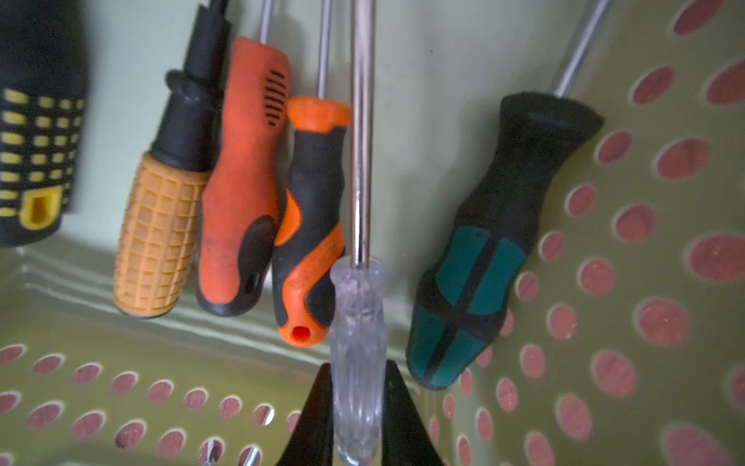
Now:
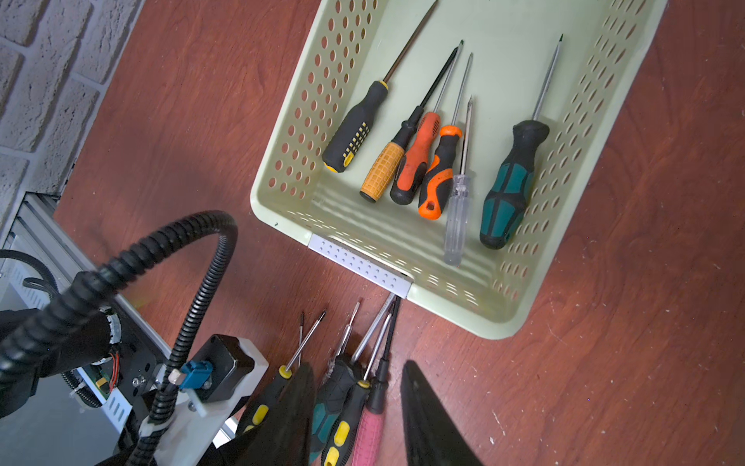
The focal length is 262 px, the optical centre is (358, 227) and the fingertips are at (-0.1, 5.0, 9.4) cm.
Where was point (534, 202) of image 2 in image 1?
[530, 308]
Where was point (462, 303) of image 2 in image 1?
out of view
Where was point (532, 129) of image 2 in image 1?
[549, 132]
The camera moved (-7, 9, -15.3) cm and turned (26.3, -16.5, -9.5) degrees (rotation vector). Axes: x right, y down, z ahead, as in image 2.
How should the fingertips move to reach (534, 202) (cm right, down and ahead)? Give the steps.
Same point in image 1: (530, 308)
Lens distortion: small
Corrected for the turn = (530, 308) rotated by (-26.3, 16.5, 9.5) degrees = (750, 621)
Disparity in y = 621 - 202 = 419 px
Pixels from centre = 621 - 227 = 394 px
Depth = (focal length * move down - pixels from centre * move ahead) / disparity = (262 * 9 - 394 * (-15.3)) / 419 = (2358 - (-6028.2)) / 419 = 8386.2 / 419 = 20.0 cm
Right of the camera = (x - centre x) * depth / focal length = (534 - 358) * 20.0 / 262 = 13.4 cm
Down from the camera = (y - centre y) * depth / focal length = (202 - 227) * 20.0 / 262 = -1.9 cm
From the fingertips = (right, down, depth) - fingertips = (13.4, -1.9, 20.0) - (-0.1, 5.0, 9.4) = (13.5, -6.9, 10.6) cm
If I closed now, would that point be between the fingertips? no
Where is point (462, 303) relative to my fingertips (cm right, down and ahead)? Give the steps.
Same point in image 1: out of view, so can't triangulate
Depth by eye: about 17.5 cm
Right of the camera: about 7.0 cm
Down from the camera: about 4.8 cm
From the fingertips = (right, down, depth) - fingertips = (7.0, 4.8, 17.5) - (-0.1, 5.0, 9.4) = (7.1, -0.2, 8.1) cm
If I closed now, would that point be between the fingertips? no
